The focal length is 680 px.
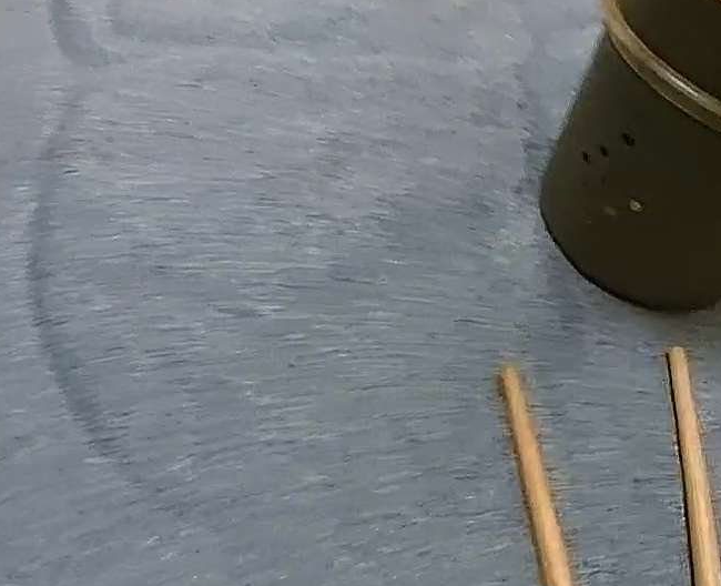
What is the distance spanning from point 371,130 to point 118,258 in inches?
3.59

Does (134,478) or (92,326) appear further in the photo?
(92,326)

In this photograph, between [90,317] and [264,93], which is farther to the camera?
[264,93]

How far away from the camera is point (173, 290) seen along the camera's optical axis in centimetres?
18.7

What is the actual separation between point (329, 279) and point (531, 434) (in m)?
0.070

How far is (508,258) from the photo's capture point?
0.199 m

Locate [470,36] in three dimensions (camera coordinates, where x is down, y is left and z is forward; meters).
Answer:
(-0.107, -0.040, 0.265)

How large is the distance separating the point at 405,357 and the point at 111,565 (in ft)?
0.298

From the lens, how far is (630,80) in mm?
149

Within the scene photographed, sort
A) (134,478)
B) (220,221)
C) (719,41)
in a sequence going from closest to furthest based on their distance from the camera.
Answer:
(719,41), (134,478), (220,221)

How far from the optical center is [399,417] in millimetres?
168

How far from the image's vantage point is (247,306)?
185 mm

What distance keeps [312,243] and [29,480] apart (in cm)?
10.1

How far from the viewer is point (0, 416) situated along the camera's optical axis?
16.4 centimetres

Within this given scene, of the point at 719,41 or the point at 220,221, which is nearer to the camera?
the point at 719,41

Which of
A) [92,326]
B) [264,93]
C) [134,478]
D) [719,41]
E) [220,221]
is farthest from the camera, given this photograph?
[264,93]

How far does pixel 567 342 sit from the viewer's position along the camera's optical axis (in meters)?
0.183

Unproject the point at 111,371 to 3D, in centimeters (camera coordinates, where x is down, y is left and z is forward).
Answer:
(1.7, 6.7, 17.3)

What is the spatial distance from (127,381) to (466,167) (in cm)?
12.3

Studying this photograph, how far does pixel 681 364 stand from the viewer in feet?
0.585

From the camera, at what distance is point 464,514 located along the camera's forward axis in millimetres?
154

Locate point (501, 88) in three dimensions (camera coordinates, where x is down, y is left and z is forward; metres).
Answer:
(-0.078, -0.049, 0.246)

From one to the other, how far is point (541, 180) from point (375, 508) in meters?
0.120
